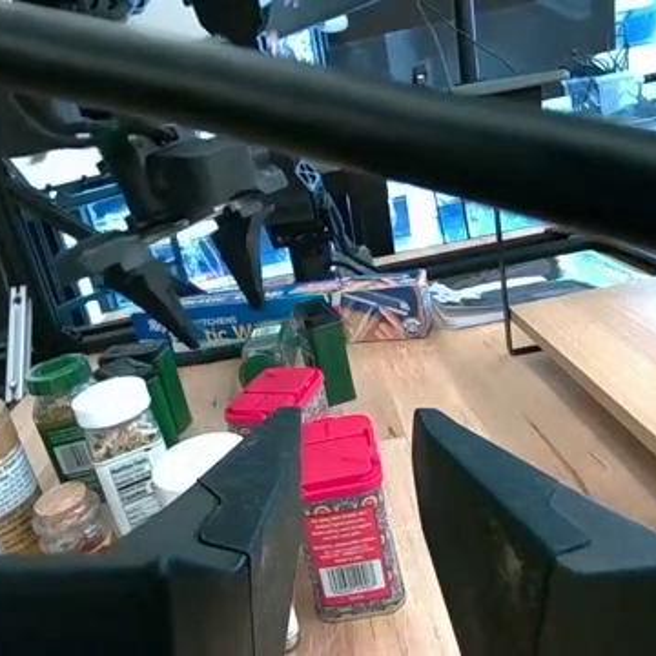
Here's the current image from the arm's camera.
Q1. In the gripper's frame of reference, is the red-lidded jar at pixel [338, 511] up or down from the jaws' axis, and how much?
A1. down by 11.7 centimetres

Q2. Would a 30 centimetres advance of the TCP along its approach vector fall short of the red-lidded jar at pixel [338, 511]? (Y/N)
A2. N

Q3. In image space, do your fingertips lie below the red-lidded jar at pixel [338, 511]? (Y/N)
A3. N

